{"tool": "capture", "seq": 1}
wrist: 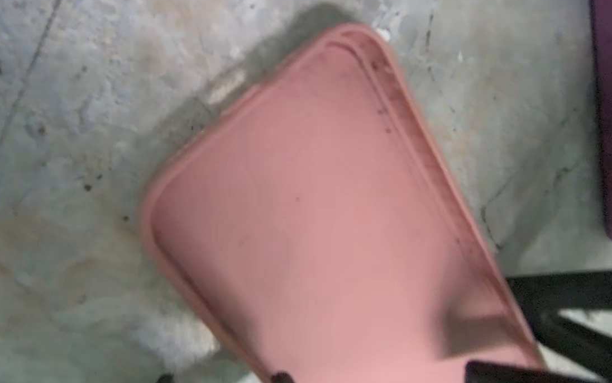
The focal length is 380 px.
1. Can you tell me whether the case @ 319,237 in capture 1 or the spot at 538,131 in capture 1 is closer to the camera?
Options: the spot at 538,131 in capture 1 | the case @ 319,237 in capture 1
the case @ 319,237 in capture 1
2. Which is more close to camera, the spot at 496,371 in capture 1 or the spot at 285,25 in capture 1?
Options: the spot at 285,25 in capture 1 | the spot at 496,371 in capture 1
the spot at 285,25 in capture 1
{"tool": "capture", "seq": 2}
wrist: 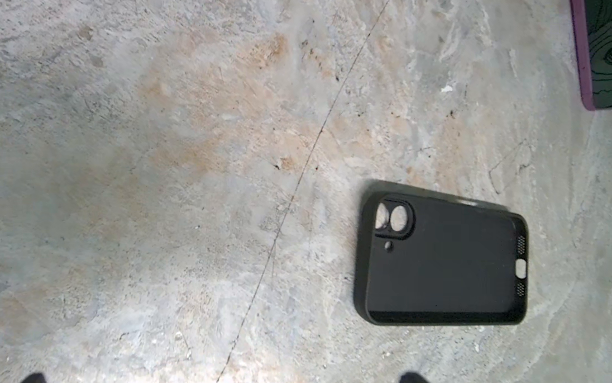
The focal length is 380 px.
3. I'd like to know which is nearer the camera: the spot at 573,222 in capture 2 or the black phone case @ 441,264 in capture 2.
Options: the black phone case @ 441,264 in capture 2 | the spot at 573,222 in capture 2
the black phone case @ 441,264 in capture 2
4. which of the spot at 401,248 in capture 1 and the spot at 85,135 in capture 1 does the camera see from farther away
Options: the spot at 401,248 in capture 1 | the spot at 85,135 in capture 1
the spot at 401,248 in capture 1
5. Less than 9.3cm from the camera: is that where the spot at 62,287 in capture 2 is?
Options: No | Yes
No
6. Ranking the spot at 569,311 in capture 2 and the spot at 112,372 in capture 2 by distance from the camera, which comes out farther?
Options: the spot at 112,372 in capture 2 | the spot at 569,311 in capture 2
the spot at 569,311 in capture 2
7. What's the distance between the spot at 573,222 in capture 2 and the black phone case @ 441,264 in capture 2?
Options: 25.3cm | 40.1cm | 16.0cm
16.0cm
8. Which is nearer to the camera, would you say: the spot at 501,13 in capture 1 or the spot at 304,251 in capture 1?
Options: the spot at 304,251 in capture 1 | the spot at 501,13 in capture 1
the spot at 304,251 in capture 1
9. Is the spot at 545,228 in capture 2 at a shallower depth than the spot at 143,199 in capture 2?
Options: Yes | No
No
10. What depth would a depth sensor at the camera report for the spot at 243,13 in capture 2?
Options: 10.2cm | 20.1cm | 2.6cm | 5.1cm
20.1cm
